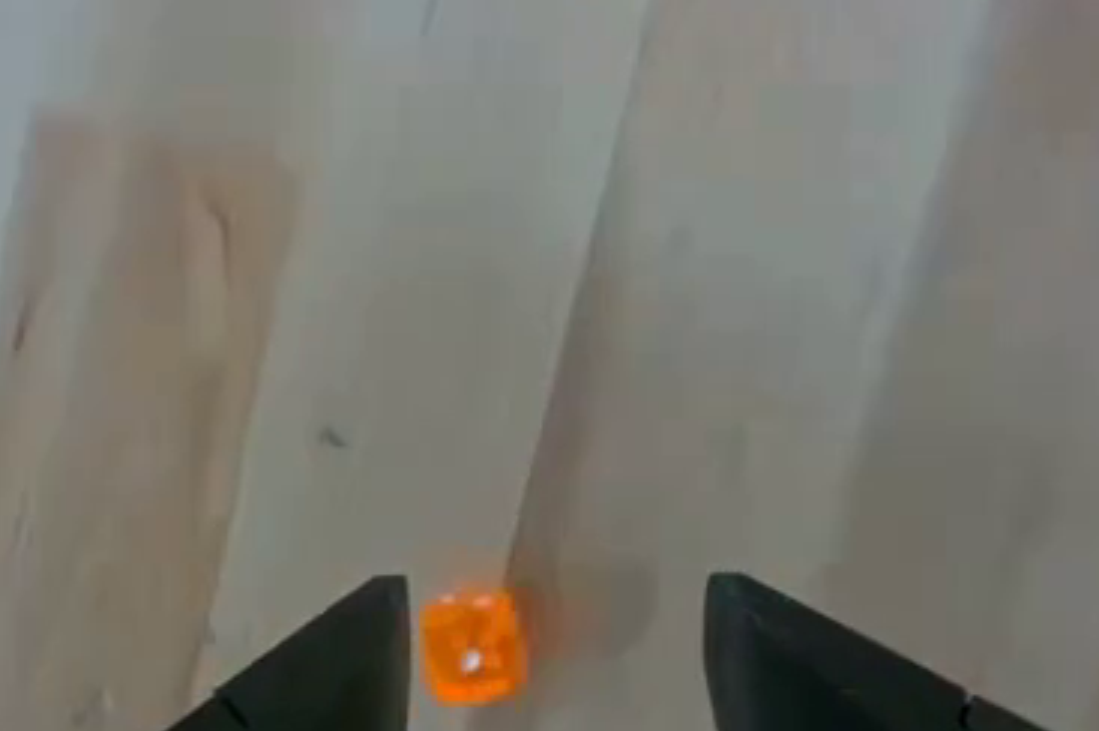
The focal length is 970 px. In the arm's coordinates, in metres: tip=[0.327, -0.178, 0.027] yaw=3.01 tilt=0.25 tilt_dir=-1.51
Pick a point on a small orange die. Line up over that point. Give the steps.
Small orange die: at (471, 621)
Spot straight below the gripper: (555, 539)
Gap right in the image ≈ -0.013 m
Gap up in the image ≈ -0.011 m
Image right, in the arm's axes = (cos(yaw), sin(yaw)) = (cos(3.01), sin(3.01)) = (-0.991, 0.131)
Image up, in the arm's axes = (-sin(yaw), cos(yaw)) = (-0.131, -0.991)
Move = gap right × image right + gap up × image up = -0.013 × (-0.991, 0.131) + (-0.011) × (-0.131, -0.991) = (0.014, 0.009) m
Goal = tip + move = (0.327, -0.178) + (0.014, 0.009) = (0.341, -0.169) m
Distance to move = √(0.014² + 0.009²) = 0.017 m
Lined up before moving (within 0.02 m)? 0.017 < 0.02, so yes
